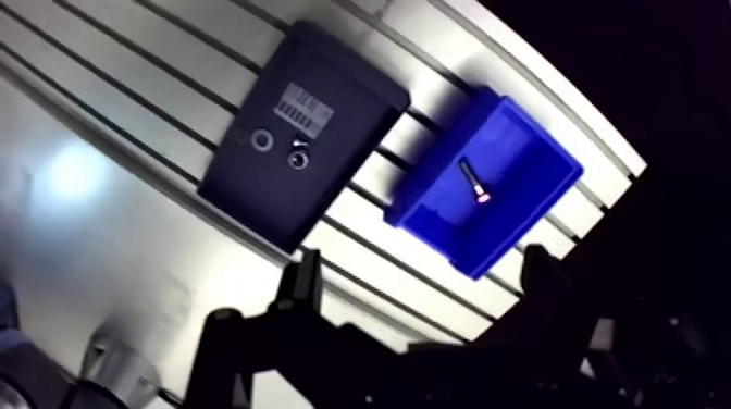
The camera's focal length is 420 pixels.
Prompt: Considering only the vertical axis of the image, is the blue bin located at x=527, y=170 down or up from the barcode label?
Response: down

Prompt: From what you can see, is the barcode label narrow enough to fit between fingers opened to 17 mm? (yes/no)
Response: no

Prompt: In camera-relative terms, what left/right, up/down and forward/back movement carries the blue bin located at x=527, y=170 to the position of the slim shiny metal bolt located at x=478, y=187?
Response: 51 mm left, 18 mm down, 11 mm forward

